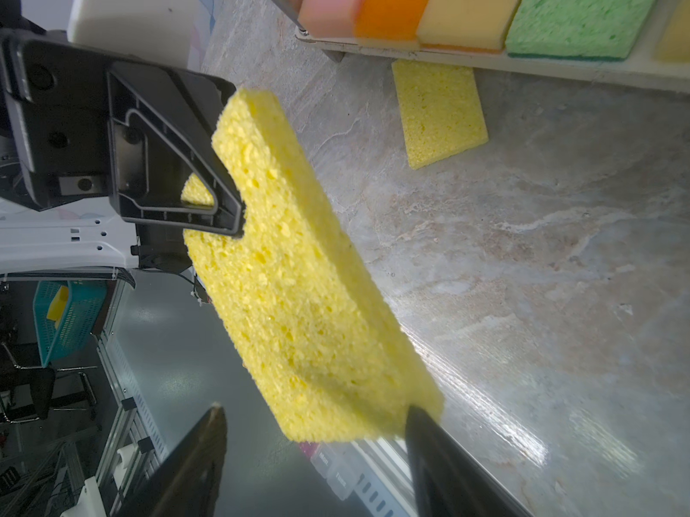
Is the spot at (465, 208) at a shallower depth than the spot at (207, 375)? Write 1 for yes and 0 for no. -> 1
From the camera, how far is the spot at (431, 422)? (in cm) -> 8.4 centimetres
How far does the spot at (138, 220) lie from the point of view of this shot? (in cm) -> 12.7 centimetres
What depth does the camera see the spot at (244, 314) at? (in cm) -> 11.8 centimetres
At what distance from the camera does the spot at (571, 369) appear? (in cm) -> 26.9 centimetres
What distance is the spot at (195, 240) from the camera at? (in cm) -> 12.5 centimetres
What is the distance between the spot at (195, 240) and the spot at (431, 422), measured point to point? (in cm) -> 11.2 centimetres
